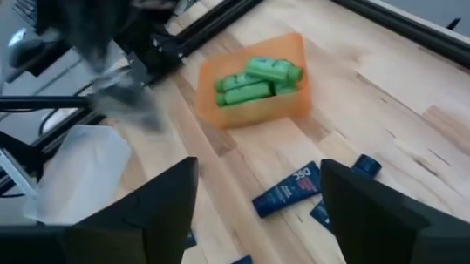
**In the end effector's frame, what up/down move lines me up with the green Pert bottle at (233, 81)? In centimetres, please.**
5.7 down

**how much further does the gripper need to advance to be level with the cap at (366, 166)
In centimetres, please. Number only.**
20.8

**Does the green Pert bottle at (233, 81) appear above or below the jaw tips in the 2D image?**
Above.

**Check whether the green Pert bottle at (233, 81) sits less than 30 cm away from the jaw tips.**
No.

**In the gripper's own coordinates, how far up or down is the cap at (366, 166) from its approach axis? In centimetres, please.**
11.9 down

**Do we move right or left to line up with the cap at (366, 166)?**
right

